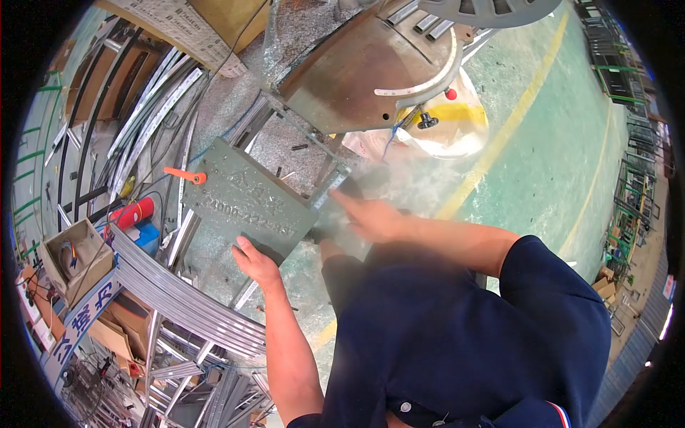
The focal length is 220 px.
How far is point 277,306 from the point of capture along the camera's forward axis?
401 millimetres

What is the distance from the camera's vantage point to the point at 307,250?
51.70 inches

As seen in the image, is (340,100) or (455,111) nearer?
(340,100)

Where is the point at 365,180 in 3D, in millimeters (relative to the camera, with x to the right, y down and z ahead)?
(107, -249, 1239)

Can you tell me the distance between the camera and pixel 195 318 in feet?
1.651

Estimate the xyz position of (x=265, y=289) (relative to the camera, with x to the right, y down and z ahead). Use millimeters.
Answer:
(-166, 134, 417)

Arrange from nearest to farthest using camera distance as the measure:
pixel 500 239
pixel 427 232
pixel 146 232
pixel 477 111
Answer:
pixel 500 239 < pixel 427 232 < pixel 477 111 < pixel 146 232

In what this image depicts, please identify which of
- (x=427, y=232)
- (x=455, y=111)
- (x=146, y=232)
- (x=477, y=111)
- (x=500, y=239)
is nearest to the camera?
(x=500, y=239)

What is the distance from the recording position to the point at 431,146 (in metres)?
0.617

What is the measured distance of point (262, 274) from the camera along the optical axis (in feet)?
1.362

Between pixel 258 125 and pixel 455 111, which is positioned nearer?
pixel 258 125

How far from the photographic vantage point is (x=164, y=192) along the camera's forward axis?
3.362 ft

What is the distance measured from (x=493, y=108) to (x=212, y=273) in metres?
2.266

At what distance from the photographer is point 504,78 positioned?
1.030 m

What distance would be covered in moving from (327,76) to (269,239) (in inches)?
14.56

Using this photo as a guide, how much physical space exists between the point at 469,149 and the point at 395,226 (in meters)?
0.508

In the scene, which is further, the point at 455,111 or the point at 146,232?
the point at 146,232

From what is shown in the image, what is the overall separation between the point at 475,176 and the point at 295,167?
117.3 centimetres

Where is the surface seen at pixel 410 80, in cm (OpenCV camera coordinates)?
(14.8, -33.3, 41.3)

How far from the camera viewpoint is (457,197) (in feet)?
4.283

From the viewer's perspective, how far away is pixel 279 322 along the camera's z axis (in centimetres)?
38.3

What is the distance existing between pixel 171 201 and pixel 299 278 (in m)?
0.993

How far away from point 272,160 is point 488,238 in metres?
1.086
